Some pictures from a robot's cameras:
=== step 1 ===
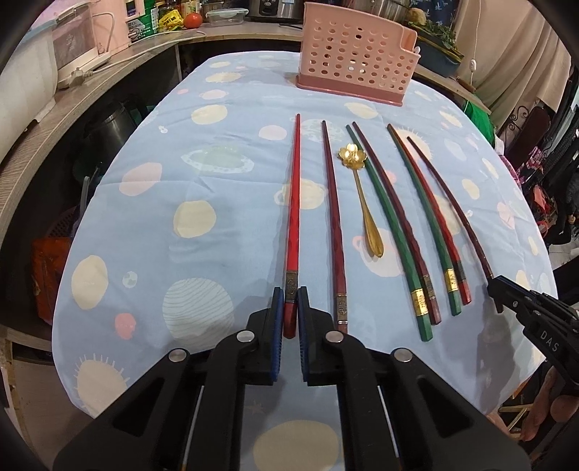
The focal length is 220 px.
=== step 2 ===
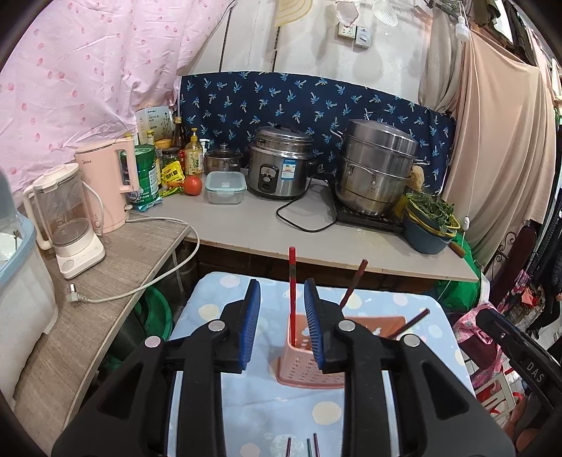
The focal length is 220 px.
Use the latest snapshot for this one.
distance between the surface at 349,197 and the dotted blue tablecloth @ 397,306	16in
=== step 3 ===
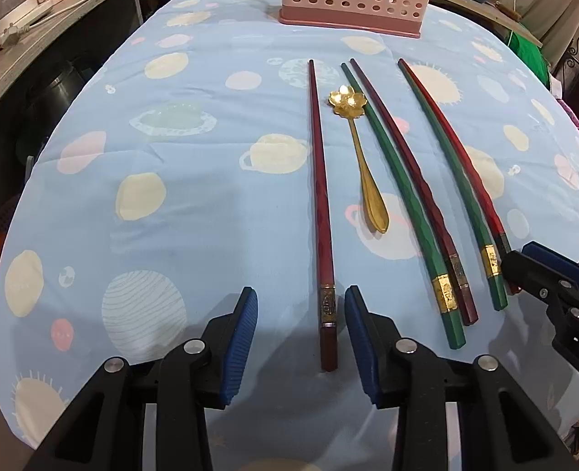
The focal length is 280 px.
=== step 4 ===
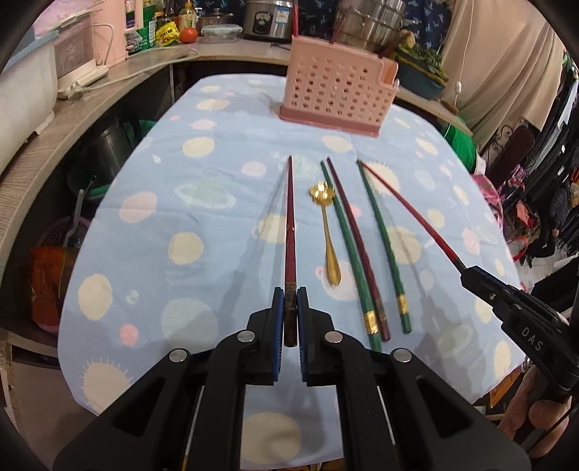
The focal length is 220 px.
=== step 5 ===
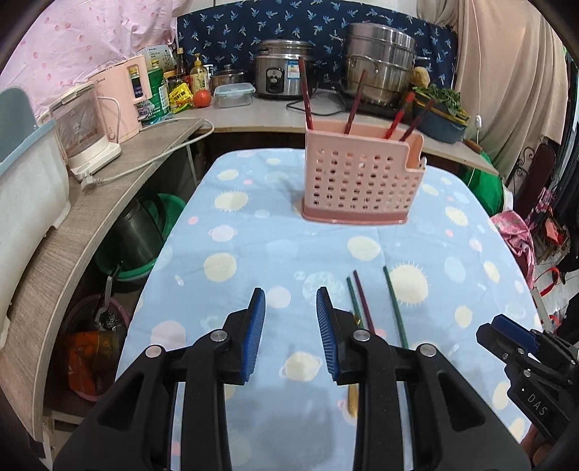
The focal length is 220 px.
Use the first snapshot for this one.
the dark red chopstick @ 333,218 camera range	7in
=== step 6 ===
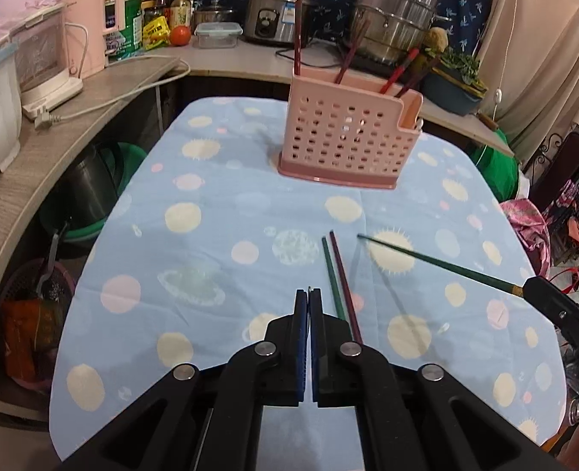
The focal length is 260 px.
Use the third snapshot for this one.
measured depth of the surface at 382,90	8in
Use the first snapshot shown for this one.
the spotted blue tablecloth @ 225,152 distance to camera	8in
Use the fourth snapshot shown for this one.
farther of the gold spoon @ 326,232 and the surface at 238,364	the gold spoon @ 326,232
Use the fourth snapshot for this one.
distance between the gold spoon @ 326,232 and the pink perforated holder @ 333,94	9in
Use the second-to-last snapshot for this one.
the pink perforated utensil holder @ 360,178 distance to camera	11in
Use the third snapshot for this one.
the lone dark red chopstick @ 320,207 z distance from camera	6in
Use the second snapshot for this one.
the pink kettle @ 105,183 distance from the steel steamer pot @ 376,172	32in
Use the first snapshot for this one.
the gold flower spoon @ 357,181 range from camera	8in
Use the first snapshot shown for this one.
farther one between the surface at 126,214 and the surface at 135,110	the surface at 135,110
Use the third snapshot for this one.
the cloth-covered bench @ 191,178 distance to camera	6in
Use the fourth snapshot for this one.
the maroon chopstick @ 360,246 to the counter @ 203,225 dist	6in
